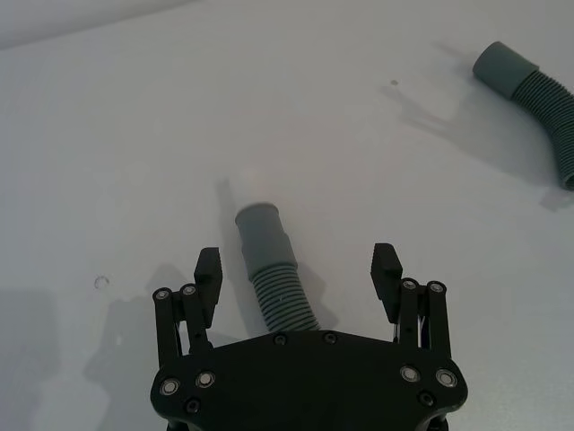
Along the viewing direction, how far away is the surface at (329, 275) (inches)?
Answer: About 8.1 inches.
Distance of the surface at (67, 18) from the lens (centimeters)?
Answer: About 29.7 centimeters.
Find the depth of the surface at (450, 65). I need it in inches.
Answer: About 12.0 inches.
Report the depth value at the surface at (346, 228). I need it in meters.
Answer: About 0.223 meters.
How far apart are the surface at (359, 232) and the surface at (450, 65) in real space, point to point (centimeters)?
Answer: About 19.1 centimeters.
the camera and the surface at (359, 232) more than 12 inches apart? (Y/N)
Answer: N.
